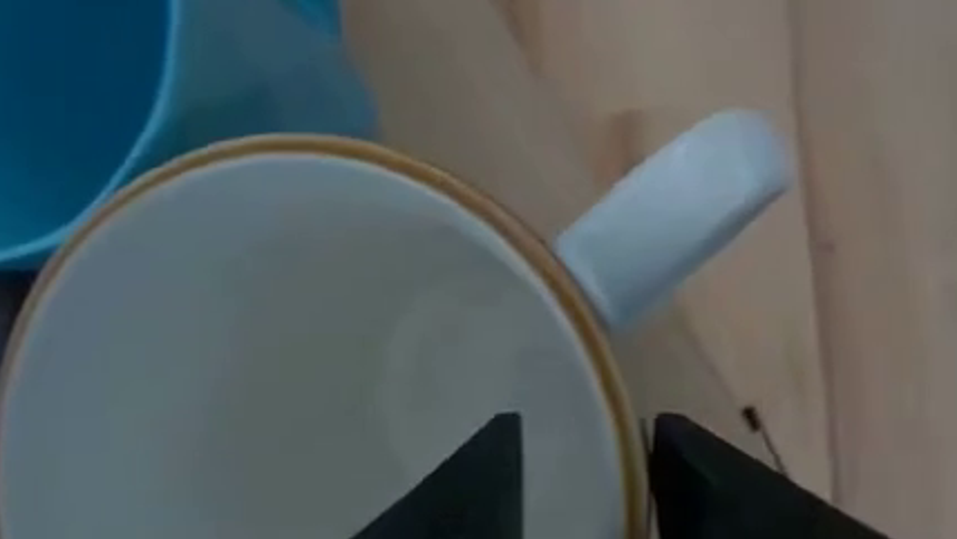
How much higher or lower than the tool line is the blue mug seen at [50, 50], as seen by the wrist camera?
A) up: 0.06 meters B) down: 0.06 meters
Answer: A
lateral delta fingertips to the blue mug seen at [50, 50]
A) left: 0.13 meters B) right: 0.13 meters
Answer: A
I need the approach-axis distance from the fingertips to the blue mug seen at [50, 50].
A) 0.08 meters B) 0.04 meters
Answer: A
Which direction and how far sideways to align the fingertips with the handle seen at [687, 220]? Round it.
Answer: Right: 0.01 meters
Robot, how far up or down in your own frame do you need to shift to line up with the handle seen at [687, 220]?
A) down: 0.04 meters B) up: 0.04 meters
Answer: B
